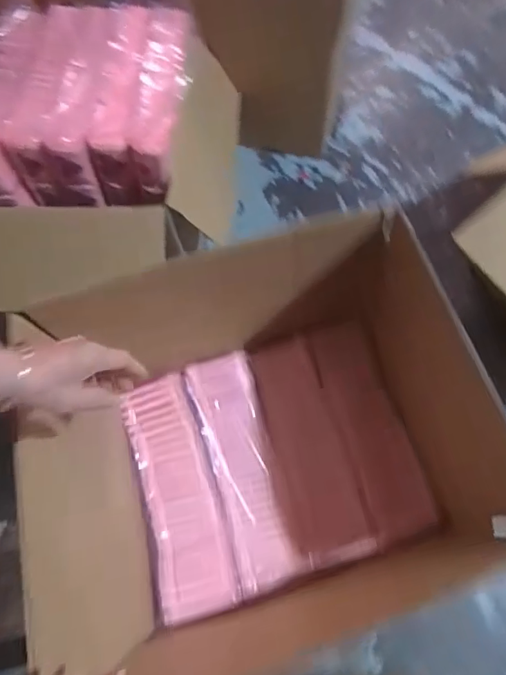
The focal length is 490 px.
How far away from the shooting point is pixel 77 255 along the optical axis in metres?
0.946

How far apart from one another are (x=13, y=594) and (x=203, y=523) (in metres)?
0.296

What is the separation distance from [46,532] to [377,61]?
1668 mm

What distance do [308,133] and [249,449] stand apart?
0.949 m

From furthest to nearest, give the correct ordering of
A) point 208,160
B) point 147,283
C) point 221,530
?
point 208,160 > point 221,530 > point 147,283

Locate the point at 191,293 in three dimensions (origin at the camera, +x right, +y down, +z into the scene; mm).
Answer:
(-102, -80, 827)

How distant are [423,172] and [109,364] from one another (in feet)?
3.969

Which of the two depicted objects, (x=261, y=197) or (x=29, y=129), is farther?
(x=261, y=197)

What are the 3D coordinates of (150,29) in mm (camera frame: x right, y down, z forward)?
(-215, -636, 913)

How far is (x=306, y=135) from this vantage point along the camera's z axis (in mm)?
1408

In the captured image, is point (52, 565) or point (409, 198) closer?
point (52, 565)

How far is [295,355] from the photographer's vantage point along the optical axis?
94.7cm

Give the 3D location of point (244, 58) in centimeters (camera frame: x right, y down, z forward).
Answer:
(-2.6, -76.4, 121.8)

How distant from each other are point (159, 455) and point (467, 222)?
71.4 centimetres

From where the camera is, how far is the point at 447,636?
3.289 ft

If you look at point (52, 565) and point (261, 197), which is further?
point (261, 197)

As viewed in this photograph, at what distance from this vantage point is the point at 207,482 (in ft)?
3.078

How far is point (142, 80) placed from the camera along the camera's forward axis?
861 mm

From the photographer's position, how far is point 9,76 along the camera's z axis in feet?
3.079

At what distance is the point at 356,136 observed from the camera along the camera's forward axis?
1.404m

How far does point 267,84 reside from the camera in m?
1.295

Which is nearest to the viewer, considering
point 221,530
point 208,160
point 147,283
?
point 147,283

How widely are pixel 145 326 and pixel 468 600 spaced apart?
30.98 inches
